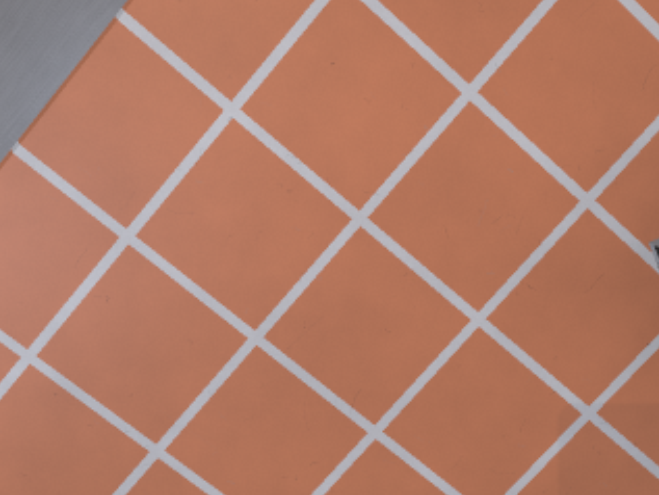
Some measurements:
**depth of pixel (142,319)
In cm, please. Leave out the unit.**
23.8

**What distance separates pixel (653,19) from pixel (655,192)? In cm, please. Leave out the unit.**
5.9

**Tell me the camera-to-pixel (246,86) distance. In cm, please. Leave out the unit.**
22.2

